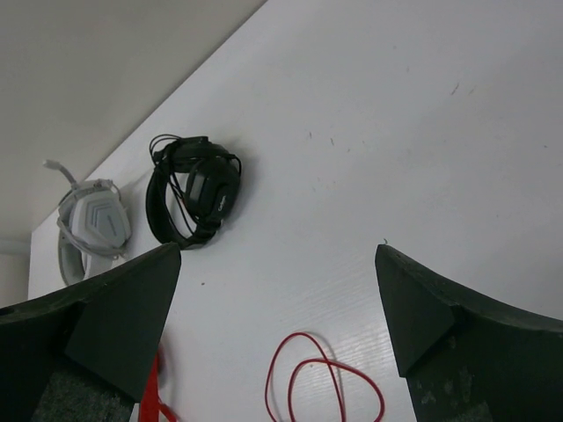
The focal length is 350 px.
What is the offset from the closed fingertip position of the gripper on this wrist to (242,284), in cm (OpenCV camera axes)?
(-5.7, 8.2, 31.1)

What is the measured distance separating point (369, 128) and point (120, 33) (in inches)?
17.34

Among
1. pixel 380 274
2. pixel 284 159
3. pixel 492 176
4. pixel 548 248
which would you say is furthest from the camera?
pixel 284 159

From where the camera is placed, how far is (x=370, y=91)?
16.67 inches

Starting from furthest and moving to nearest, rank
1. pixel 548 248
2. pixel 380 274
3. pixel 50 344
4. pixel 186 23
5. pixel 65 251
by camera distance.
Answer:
pixel 65 251, pixel 186 23, pixel 548 248, pixel 380 274, pixel 50 344

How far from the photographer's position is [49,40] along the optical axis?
52.9 cm

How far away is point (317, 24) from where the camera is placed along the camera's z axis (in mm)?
505

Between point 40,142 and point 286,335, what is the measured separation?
2.074ft

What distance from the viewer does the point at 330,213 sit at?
412mm

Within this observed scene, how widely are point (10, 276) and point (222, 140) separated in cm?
73.6

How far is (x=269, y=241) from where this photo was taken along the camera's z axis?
17.83 inches

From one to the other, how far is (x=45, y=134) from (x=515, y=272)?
0.794 meters

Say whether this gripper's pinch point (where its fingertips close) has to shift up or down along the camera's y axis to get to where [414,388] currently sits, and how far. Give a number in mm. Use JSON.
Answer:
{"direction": "down", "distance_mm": 36}

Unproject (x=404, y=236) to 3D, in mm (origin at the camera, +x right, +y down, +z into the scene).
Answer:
(119, 28, 356)

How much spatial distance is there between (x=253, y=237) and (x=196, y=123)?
0.861ft

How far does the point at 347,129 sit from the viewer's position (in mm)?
429

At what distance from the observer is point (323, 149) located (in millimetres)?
442

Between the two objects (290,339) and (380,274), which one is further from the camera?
(290,339)

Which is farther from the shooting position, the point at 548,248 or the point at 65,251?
the point at 65,251

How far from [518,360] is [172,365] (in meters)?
0.526

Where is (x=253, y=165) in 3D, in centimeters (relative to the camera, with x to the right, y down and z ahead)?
(-5.2, -6.2, 50.3)

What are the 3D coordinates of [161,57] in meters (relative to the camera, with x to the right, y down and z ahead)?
(-0.229, -0.271, 0.614)

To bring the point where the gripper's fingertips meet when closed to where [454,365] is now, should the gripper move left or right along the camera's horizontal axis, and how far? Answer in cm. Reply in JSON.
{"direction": "right", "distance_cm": 4.4}

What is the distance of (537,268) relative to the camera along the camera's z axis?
11.26 inches

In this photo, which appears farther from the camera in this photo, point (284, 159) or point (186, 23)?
point (186, 23)

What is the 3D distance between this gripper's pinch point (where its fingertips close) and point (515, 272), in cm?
25.0

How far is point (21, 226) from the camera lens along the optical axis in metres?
0.874
